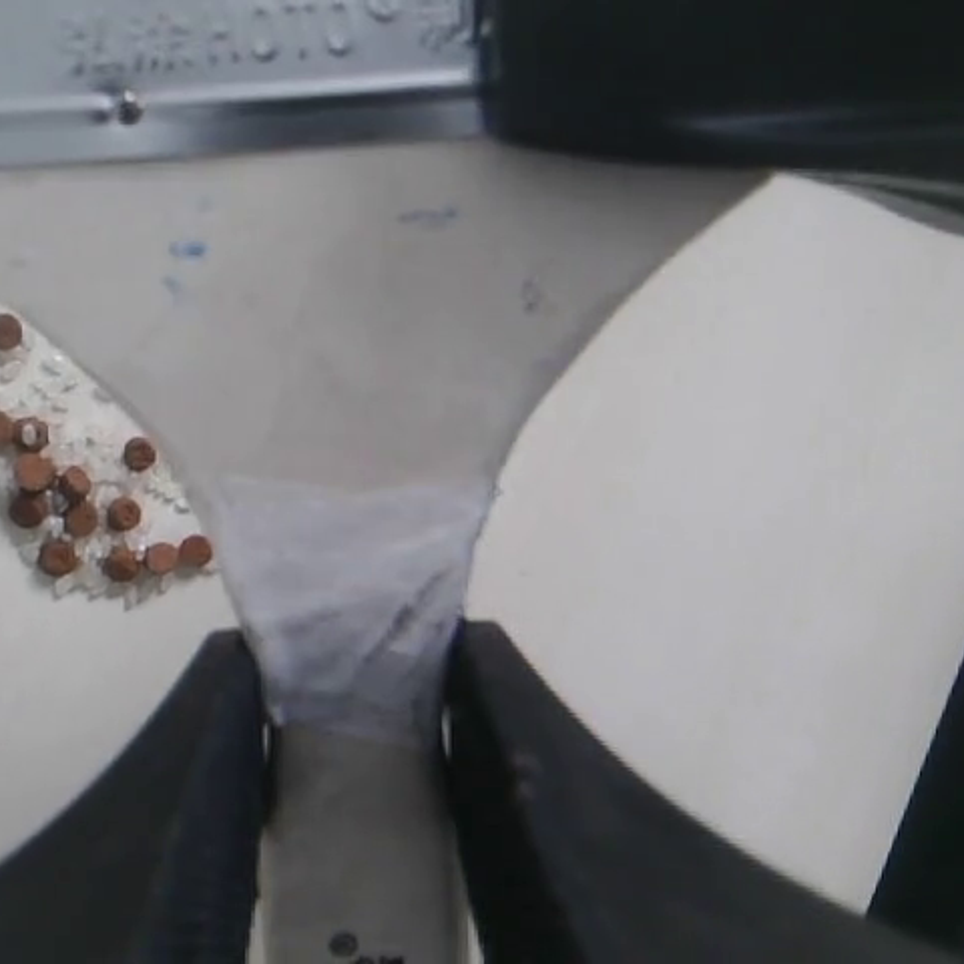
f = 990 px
The handle at x=358, y=848: lateral and vertical shift needed to align the TCP? right by 0.0 cm; down by 0.5 cm
